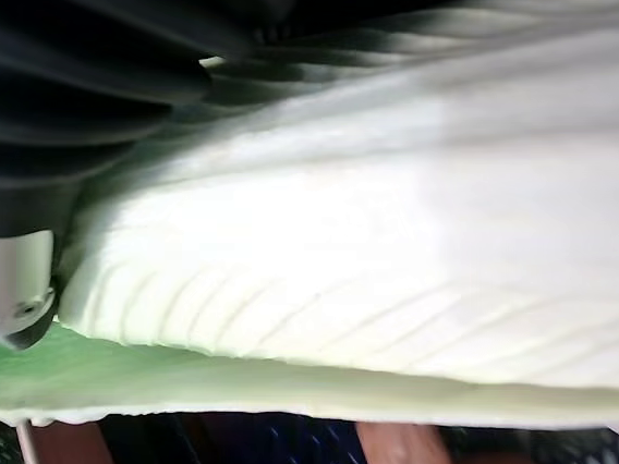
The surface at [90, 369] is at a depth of 8.3 centimetres.
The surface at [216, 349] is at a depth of 7.5 centimetres.
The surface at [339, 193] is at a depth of 6.2 centimetres.
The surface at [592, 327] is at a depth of 5.6 centimetres.
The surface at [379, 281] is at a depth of 6.1 centimetres.
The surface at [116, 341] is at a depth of 8.1 centimetres.
